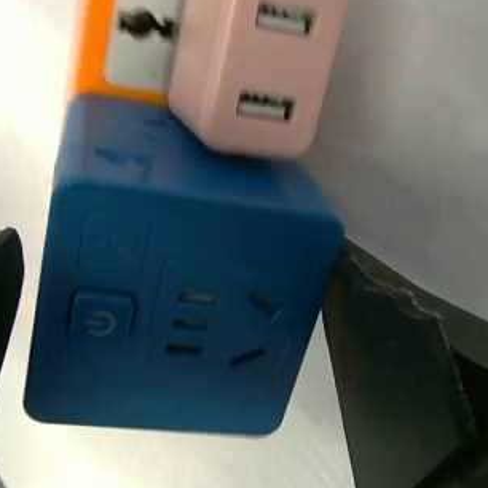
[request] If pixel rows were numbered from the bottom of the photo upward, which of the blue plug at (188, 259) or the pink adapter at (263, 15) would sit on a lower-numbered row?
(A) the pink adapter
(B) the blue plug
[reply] B
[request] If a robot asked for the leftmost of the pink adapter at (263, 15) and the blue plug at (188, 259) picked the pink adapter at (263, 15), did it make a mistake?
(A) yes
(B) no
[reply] A
